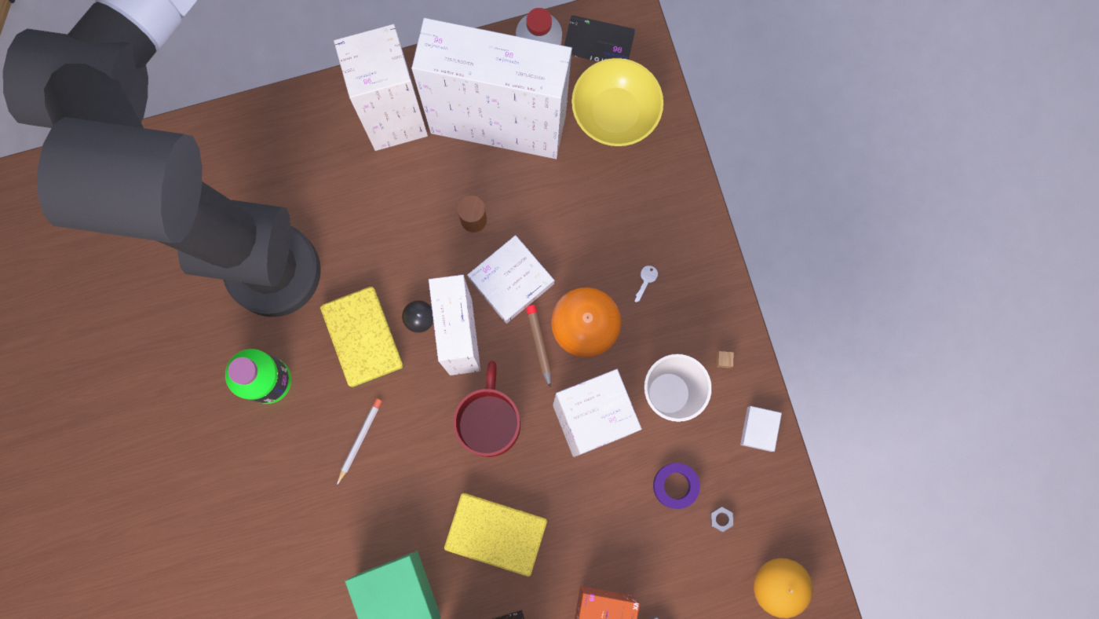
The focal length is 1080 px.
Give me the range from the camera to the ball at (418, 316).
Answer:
1.30 m
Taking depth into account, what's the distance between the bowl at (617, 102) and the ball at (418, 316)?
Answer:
0.38 m
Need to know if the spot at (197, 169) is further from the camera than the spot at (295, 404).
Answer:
no
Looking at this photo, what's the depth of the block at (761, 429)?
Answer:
1.31 m
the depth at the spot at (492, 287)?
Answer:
1.32 m
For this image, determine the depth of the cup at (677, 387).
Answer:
1.33 m
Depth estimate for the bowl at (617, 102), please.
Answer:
1.39 m
